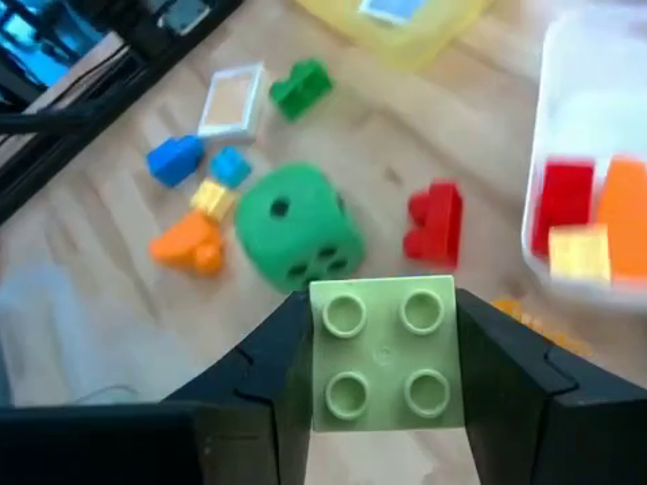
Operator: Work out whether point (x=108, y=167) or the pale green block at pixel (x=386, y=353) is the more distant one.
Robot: point (x=108, y=167)
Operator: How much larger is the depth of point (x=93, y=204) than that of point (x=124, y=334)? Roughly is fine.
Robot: 100 millimetres
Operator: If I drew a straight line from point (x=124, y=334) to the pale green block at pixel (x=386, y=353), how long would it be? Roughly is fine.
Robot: 423 millimetres
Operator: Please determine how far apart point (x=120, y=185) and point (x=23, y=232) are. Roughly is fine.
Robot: 158 millimetres
